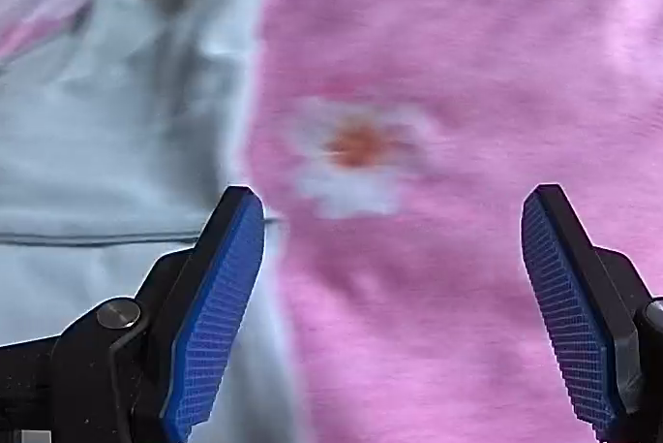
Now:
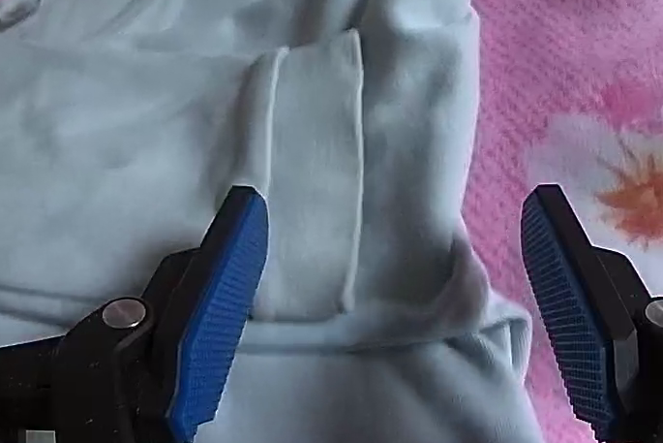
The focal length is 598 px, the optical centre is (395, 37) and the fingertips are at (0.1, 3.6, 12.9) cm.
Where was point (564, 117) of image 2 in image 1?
[300, 99]
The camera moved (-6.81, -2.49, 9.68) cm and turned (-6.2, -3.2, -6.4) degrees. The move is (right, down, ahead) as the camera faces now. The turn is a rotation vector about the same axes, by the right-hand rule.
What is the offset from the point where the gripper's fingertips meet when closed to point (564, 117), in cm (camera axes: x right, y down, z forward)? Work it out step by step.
In image 1: (300, 99)
Lens distortion: small
With the camera's turn undone = (300, 99) rotated by (6.2, 3.2, 6.4) degrees = (332, 25)
Parallax in x = 332 - 564 = -232 px
Pixels from centre = 332 - 395 = -63 px
Depth = (focal length * move right - pixels from centre * move ahead) / parallax = (598 * (-6.81) - (-63) * 9.68) / (-232) = (-4072.38 - (-609.84)) / (-232) = -3462.54 / (-232) = 14.9 cm
Right of the camera: about 4.4 cm
Down from the camera: about 2.1 cm
From the fingertips = (right, down, depth) - fingertips = (4.4, 2.1, 14.9) - (0.1, 3.6, 12.9) = (4.3, -1.5, 2.0) cm
Between the fingers? no
